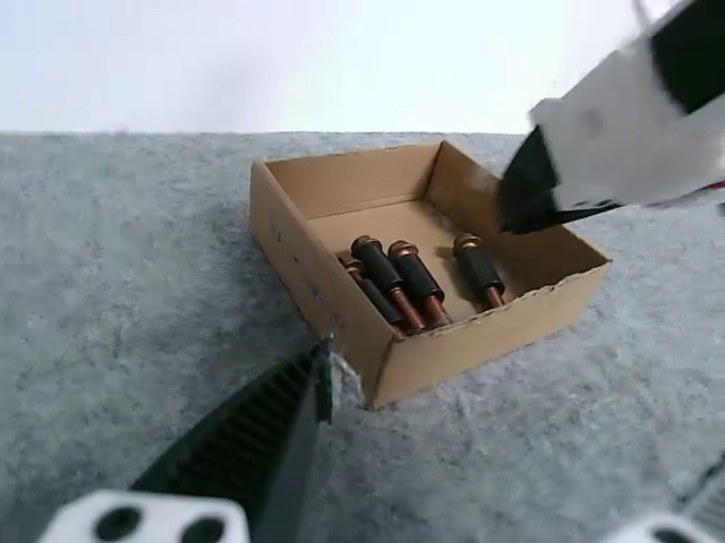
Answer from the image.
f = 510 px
> In this picture, how far from the camera is the surface at 314,327?
0.275 m, roughly.
> Distance from the surface at 228,329 to the surface at 466,379?
Looks like 0.127 m.
> the depth at the surface at 466,379?
It's about 0.265 m away.
